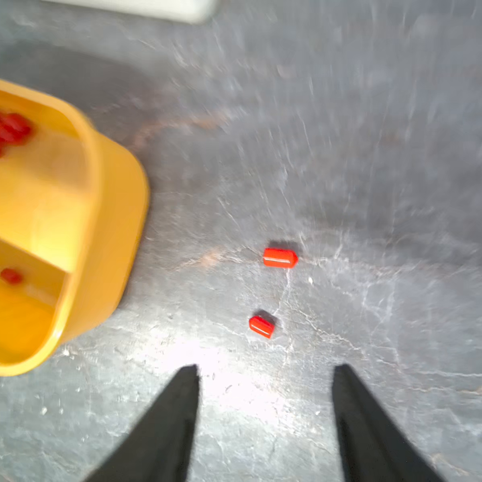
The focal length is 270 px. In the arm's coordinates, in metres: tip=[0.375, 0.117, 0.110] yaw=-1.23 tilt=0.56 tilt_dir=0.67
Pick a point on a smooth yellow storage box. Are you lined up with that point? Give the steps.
Smooth yellow storage box: pixel (49, 211)
Spot straight below the gripper: (294, 319)
Gap right in the image ≈ -0.218 m
Gap up in the image ≈ 0.077 m
Image right, in the arm's axes = (cos(yaw), sin(yaw)) = (cos(-1.23), sin(-1.23)) = (0.334, -0.942)
Image up, in the arm's axes = (-sin(yaw), cos(yaw)) = (0.942, 0.334)
Move = gap right × image right + gap up × image up = -0.218 × (0.334, -0.942) + 0.077 × (0.942, 0.334) = (0.000, 0.231) m
New position = tip + move = (0.375, 0.117) + (0.000, 0.231) = (0.375, 0.348) m
Distance to move = √(0.000² + 0.231²) = 0.231 m
Lined up (within 0.02 m)? 0.231 ≥ 0.02, so no
